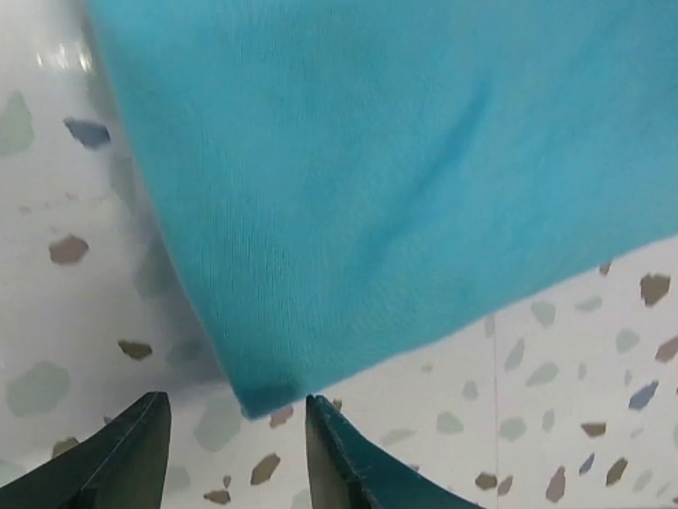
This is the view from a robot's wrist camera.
Determine the axial distance between the fingertips and the turquoise cloth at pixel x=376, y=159.
(A) 32 mm (B) 49 mm (C) 14 mm (D) 21 mm
(B)
Align with the turquoise cloth: left or right?
(A) right (B) left
(A)
